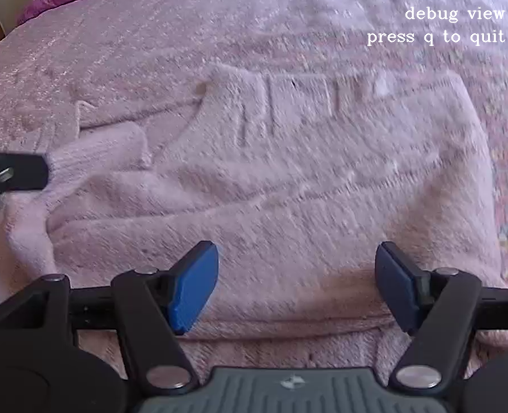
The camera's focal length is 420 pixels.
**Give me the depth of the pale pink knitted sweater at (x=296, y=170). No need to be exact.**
The depth is 9 inches.

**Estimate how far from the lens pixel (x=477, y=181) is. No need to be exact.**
About 7 inches.

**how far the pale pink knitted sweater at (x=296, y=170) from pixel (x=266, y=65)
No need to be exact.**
Looks like 7 inches.

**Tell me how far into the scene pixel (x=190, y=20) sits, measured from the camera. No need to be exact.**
About 21 inches.

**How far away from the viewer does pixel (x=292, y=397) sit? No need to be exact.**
Depth: 2 inches.

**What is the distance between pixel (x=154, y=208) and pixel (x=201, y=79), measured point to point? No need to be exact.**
Looks like 7 inches.

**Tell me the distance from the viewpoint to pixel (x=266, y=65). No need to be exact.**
Depth: 14 inches.

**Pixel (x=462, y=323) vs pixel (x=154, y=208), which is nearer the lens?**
The nearer one is pixel (x=462, y=323).

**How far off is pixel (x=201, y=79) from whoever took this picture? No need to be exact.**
15 inches.

